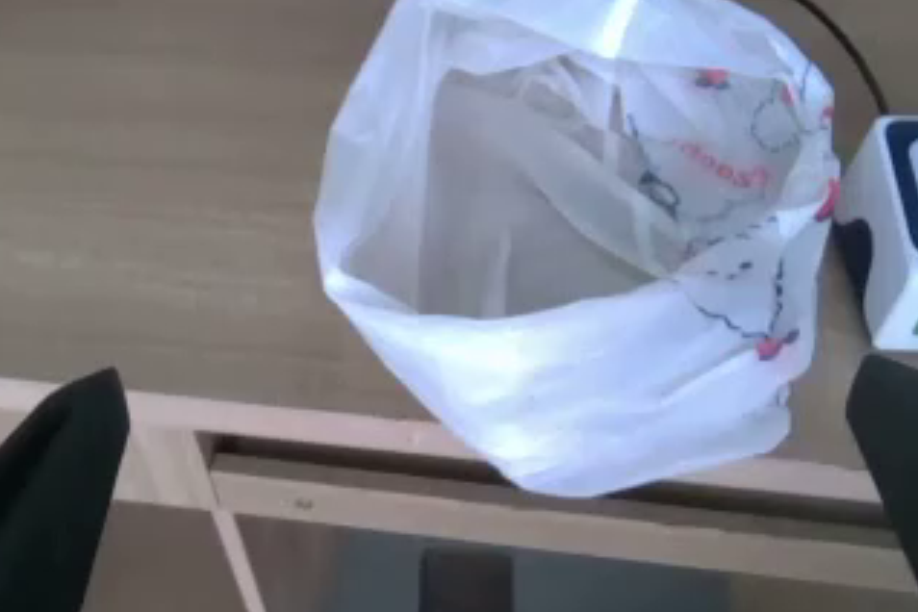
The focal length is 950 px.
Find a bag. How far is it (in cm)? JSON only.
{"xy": [584, 189], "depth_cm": 54.3}
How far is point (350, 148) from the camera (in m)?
0.465
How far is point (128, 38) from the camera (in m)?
0.634
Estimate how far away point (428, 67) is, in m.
0.530
